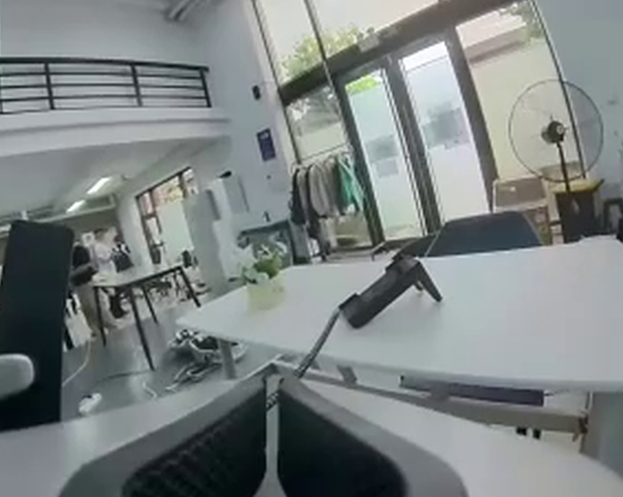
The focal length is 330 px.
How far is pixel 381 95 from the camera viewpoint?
3936 mm

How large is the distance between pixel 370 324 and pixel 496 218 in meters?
0.674

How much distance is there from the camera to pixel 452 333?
0.550 meters

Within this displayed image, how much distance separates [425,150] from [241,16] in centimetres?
355.9

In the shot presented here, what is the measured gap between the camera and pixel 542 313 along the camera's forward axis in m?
0.508

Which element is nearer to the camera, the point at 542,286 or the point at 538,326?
the point at 538,326

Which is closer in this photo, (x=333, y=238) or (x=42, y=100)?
(x=42, y=100)

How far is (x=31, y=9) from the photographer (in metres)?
3.076

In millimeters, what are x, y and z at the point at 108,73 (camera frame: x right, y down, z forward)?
(-2879, -2498, 3879)

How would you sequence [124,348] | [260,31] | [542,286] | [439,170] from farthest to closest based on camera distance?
[260,31] → [439,170] → [124,348] → [542,286]

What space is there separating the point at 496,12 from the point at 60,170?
6.402 m

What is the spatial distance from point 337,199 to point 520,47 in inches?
105.69

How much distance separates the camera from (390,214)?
170.74 inches

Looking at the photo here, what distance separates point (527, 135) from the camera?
2970 millimetres

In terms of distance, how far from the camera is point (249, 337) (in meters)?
0.757

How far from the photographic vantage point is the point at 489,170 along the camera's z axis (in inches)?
136.19

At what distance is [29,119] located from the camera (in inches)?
113.69

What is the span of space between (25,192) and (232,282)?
396.9 cm

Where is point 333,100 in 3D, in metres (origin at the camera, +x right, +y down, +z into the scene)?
(0.326, -2.017, 4.287)

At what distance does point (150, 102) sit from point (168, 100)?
0.320 metres

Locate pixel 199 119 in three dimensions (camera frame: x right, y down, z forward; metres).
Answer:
(-1.733, -2.005, 4.762)

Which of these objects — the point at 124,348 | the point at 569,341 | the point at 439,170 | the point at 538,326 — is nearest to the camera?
the point at 569,341

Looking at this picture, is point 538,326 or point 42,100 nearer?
point 538,326
